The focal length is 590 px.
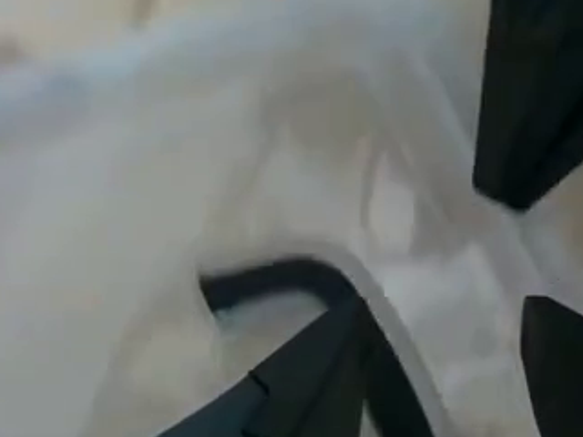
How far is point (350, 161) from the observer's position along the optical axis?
0.605 ft

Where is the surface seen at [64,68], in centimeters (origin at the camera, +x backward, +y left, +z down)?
(-19.0, 6.6, -4.5)

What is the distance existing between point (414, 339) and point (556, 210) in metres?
0.064

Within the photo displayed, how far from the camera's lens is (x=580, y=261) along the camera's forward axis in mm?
177

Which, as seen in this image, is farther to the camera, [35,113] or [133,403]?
[35,113]

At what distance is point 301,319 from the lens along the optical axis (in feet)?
0.558

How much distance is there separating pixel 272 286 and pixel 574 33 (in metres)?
0.103

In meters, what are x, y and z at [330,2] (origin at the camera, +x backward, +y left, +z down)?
(-0.201, -0.014, -0.072)

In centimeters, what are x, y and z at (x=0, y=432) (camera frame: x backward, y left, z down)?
(-16.0, 7.2, 5.4)

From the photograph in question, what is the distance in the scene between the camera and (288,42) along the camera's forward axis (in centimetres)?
19.6

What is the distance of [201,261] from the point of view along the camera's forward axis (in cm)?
17.4

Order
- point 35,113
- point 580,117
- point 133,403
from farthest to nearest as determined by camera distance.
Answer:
point 35,113
point 133,403
point 580,117

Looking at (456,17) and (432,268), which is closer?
(432,268)

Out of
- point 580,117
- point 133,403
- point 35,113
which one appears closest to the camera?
point 580,117

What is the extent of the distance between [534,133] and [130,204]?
11.3 cm

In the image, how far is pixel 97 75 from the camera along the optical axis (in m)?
0.190

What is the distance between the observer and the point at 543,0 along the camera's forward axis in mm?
117

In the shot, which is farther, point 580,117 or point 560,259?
point 560,259

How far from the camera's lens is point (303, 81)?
0.629ft

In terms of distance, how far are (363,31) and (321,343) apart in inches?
5.55

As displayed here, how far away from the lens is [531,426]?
0.162m

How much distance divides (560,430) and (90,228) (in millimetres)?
136

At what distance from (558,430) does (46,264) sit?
140mm
